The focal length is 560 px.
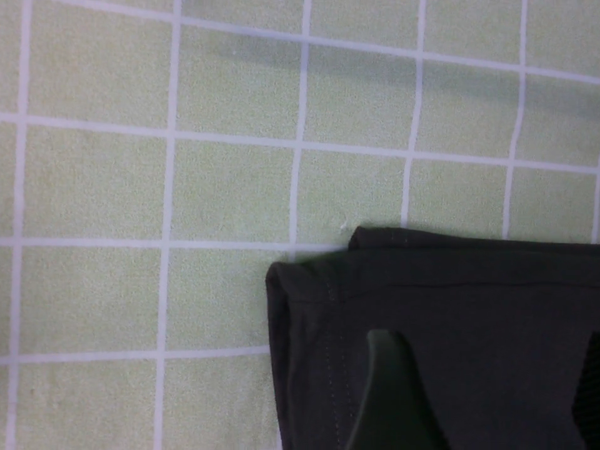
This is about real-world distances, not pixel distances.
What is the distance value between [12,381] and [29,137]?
0.079 meters

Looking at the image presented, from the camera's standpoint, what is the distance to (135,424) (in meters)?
0.192

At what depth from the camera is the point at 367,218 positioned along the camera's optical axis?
0.219m

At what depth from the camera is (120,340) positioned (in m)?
0.190

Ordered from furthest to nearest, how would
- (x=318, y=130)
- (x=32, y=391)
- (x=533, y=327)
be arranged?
(x=533, y=327) → (x=318, y=130) → (x=32, y=391)

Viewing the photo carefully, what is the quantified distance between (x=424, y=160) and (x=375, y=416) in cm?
15.6

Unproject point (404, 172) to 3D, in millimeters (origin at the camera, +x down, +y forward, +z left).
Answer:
(-21, 224, -41)

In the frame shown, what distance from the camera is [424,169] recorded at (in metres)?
0.226

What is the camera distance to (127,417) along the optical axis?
0.191m

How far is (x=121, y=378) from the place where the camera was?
0.624 ft

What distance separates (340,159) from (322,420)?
98 mm

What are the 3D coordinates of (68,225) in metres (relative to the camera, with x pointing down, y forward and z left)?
(0.000, 0.184, 0.076)

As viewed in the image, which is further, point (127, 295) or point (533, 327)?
point (533, 327)

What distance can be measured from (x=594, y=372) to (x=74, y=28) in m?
0.174

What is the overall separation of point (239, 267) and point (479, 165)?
10.8cm

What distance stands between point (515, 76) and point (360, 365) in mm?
135

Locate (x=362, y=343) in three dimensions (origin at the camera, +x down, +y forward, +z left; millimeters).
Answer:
(45, 214, -24)

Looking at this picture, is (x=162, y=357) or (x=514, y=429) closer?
(x=162, y=357)

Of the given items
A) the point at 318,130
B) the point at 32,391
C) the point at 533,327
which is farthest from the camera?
the point at 533,327

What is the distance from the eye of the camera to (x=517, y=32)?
0.781ft

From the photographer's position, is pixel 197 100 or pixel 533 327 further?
pixel 533 327

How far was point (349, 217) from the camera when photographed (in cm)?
21.6

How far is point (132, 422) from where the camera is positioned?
191mm
